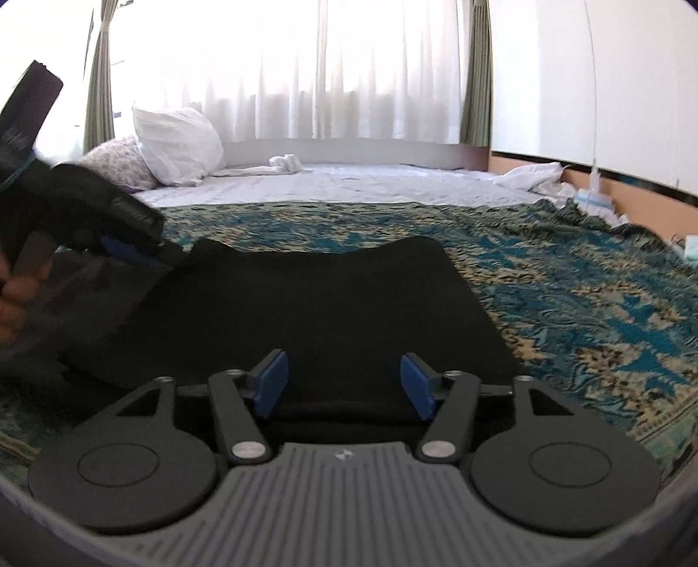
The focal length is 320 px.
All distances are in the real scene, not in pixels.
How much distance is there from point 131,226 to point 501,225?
49.8 centimetres

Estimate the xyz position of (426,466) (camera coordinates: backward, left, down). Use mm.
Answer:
(-52, -15, 34)

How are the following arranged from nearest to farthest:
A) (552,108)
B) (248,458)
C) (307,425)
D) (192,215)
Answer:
(248,458), (307,425), (192,215), (552,108)

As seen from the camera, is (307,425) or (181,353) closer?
(307,425)

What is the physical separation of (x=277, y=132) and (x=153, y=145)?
0.76 metres

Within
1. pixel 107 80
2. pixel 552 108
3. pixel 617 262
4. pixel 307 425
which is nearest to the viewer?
pixel 307 425

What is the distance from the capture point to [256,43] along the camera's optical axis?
1348 millimetres

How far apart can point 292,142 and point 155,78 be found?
0.93m

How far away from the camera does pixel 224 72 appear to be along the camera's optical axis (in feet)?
4.59

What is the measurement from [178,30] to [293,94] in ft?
2.75

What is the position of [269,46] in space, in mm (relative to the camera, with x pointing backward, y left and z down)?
(-1363, 407, -1233)

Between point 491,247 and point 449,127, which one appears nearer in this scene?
point 491,247

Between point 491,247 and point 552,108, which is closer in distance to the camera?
point 491,247

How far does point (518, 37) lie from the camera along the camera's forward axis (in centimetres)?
103.8

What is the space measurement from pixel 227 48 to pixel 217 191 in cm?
115.2

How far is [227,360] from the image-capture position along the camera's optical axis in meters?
0.16

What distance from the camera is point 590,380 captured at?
15.4 cm

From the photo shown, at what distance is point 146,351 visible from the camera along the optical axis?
0.524ft

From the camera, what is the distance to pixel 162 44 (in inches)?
49.61

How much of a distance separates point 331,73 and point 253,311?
5.479 ft

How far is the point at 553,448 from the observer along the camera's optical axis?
0.05m

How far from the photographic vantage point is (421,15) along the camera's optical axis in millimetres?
1335

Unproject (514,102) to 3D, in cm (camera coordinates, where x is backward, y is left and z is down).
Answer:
(-120.1, -77.7, -82.1)
